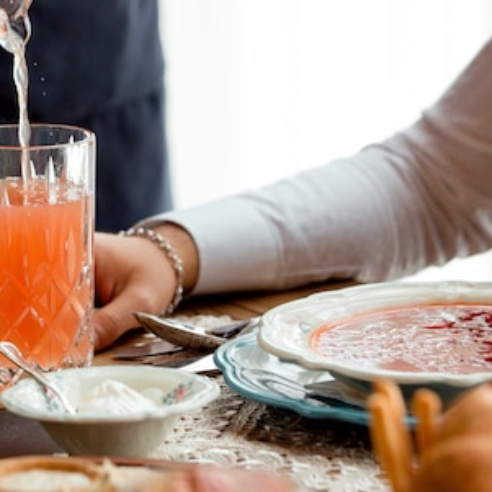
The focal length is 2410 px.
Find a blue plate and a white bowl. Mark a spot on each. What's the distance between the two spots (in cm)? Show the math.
Blue plate: pixel (281, 383), depth ≈ 139.8 cm
White bowl: pixel (111, 425), depth ≈ 127.4 cm
Gap across the image ≈ 10.4 cm
Depth gap = 139.8 − 127.4 = 12.4 cm
Total distance = √(gap across the image² + depth gap²) = √(10.4² + 12.4²) = 16.2 cm
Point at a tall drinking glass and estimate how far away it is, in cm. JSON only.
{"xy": [28, 249], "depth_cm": 147.8}
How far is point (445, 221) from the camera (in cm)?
179.3
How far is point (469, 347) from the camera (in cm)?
138.8
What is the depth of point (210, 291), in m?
1.680
